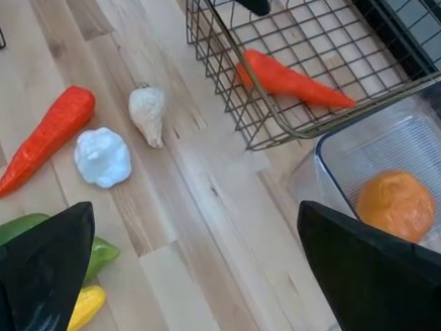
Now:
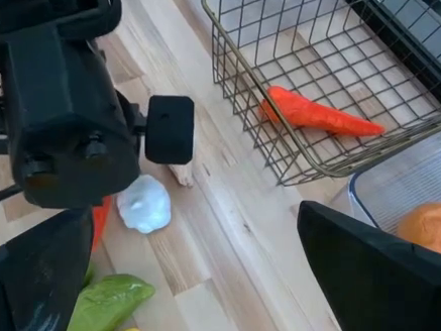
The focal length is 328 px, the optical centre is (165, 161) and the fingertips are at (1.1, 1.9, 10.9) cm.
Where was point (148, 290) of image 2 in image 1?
[113, 251]
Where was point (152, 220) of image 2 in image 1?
[112, 173]
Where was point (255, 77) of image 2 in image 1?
[231, 39]
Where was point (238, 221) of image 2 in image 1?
[206, 185]
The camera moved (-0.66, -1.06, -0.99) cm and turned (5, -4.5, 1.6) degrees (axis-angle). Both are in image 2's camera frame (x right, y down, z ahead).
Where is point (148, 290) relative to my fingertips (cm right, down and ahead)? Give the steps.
Same point in image 1: (113, 251)
Lens distortion: small
With the camera's turn undone = (113, 251) rotated by (-5, 4.5, -1.6) degrees = (141, 283)
Parallax in x = 141 − 148 = -7 px, too small to triangulate
Depth ≈ 30.0 cm
Right of the camera = (x − centre x) × depth / focal length = (148 − 165) × 30.0 / 328 = -1.6 cm
Down from the camera = (y − centre y) × depth / focal length = (290 − 161) × 30.0 / 328 = 11.8 cm
Offset = (right, down, depth) − fingertips = (-1.6, 11.8, 30.0) − (1.1, 1.9, 10.9) = (-2.7, 9.9, 19.1) cm
Between the fingers? no
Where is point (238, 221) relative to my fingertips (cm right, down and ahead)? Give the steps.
Same point in image 1: (206, 185)
Lens distortion: small
With the camera's turn undone = (206, 185) rotated by (-5, 4.5, -1.6) degrees = (234, 213)
Parallax in y = 213 − 221 = -8 px, too small to triangulate
Depth ≈ 35.8 cm
Right of the camera = (x − centre x) × depth / focal length = (238 − 165) × 35.8 / 328 = 8.0 cm
Down from the camera = (y − centre y) × depth / focal length = (221 − 161) × 35.8 / 328 = 6.5 cm
Offset = (right, down, depth) − fingertips = (8.0, 6.5, 35.8) − (1.1, 1.9, 10.9) = (6.9, 4.6, 24.9) cm
Between the fingers? no
